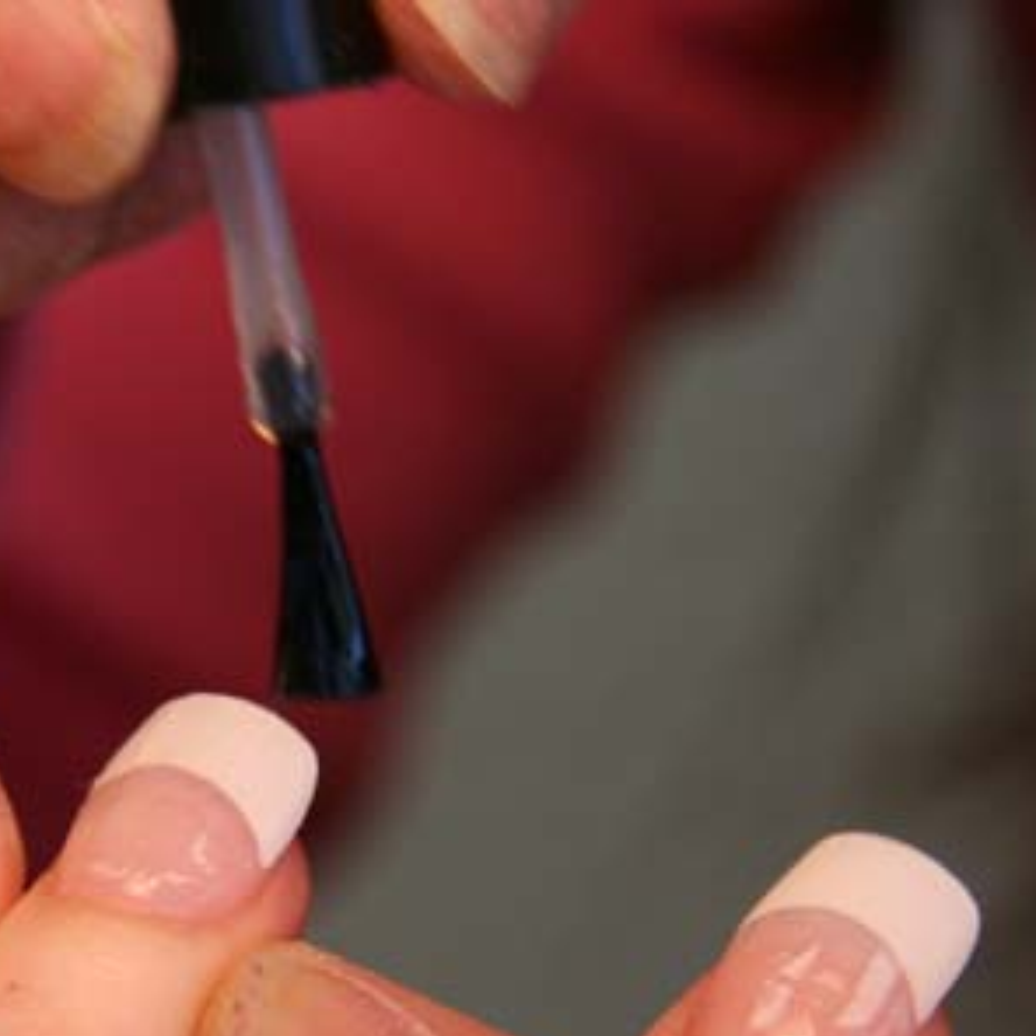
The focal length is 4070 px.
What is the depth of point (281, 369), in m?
0.212
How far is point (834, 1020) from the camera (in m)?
0.194
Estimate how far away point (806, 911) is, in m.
0.196
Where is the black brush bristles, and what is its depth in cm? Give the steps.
Pixel: (316, 586)
Opposite edges: (295, 435), (334, 701)
Span in pixels = √((334 - 295)² + (701 - 435)²) = 269 px
Actual span ≈ 1.4 cm
Distance from the camera = focal length × actual span / span in pixels = 4070 × 1.4 / 269 = 21.2 cm
